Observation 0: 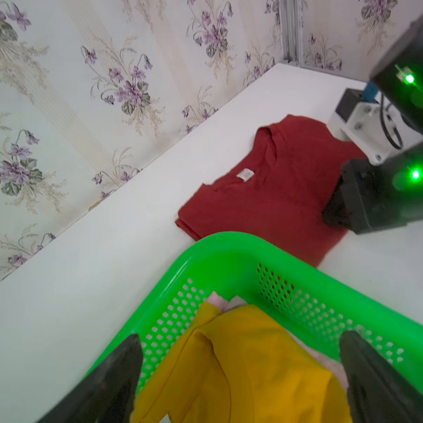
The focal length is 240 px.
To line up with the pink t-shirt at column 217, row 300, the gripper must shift left.
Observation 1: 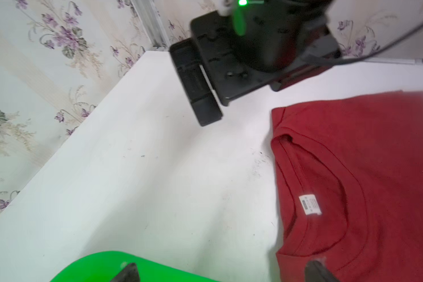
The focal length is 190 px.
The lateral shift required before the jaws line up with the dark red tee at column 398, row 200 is 0.20 metres to the right.
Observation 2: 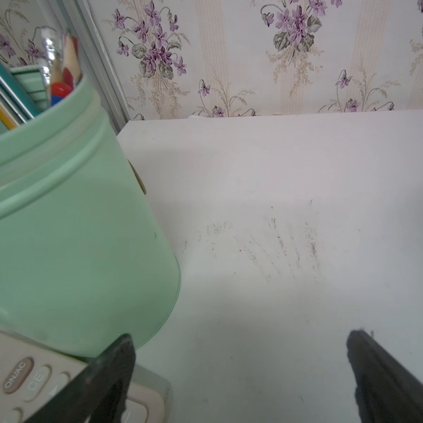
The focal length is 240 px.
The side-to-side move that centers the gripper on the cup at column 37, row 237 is 0.08 metres to the left.
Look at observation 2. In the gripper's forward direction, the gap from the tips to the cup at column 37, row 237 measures 0.02 metres.
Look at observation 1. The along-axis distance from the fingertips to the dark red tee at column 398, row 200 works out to 0.12 metres.
